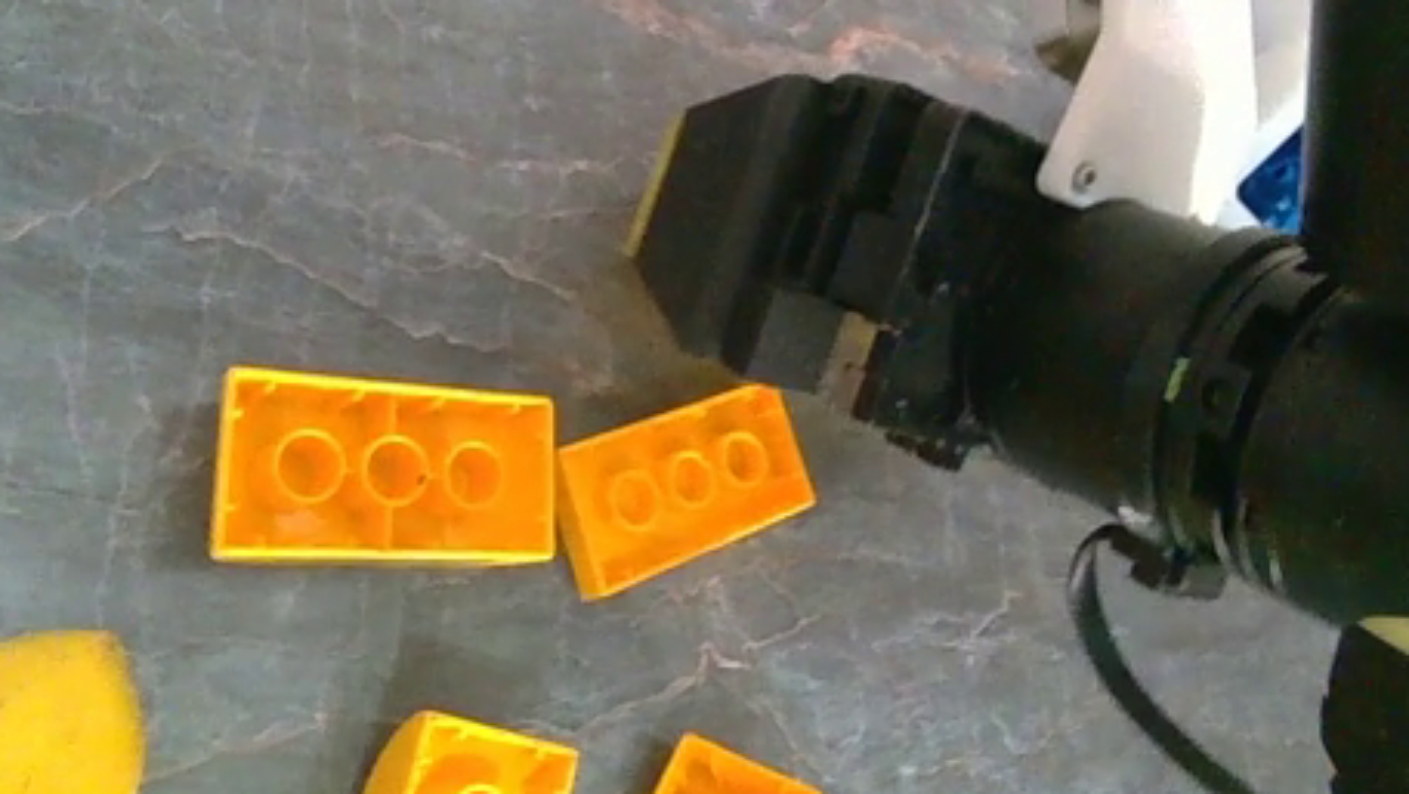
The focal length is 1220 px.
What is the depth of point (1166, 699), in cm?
36.8
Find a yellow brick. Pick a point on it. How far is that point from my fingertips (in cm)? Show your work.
Where the fingertips would meet: pixel (723, 687), depth ≈ 9.4 cm
Yellow brick: pixel (335, 468), depth ≈ 21.7 cm
Ahead = object depth - fingertip depth = 21.7 - 9.4 = 12.3 cm
Right of the fingertips ≈ -6.8 cm
Down from the fingertips ≈ 0.6 cm
Distance = sqrt(ahead^2 + right^2 + down^2) = sqrt(12.3^2 + (-6.8)^2 + 0.6^2) = 14.1 cm
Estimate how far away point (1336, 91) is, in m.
0.157
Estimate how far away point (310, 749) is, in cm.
22.0
